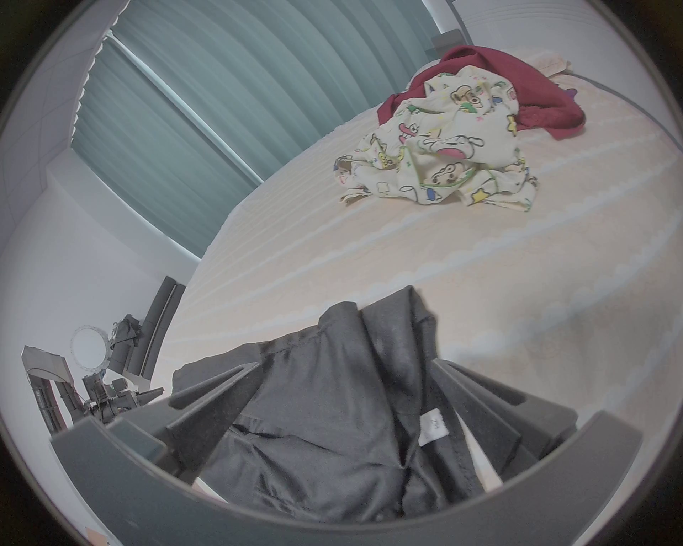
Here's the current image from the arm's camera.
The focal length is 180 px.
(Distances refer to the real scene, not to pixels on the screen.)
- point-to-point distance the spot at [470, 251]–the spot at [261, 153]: 163.5 cm.
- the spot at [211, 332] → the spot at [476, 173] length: 55.5 cm.
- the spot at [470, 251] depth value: 14.9 cm.
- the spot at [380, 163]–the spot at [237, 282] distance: 40.6 cm.
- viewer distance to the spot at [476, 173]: 15.3 cm.
